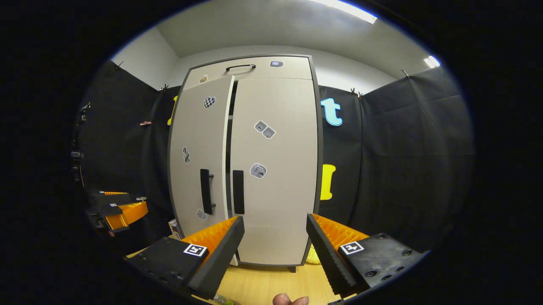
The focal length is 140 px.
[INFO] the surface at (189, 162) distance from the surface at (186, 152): 3 cm
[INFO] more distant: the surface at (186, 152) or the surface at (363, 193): the surface at (363, 193)
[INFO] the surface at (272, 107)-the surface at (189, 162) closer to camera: the surface at (189, 162)
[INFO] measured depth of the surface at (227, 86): 27 cm
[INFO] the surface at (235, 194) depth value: 34 cm
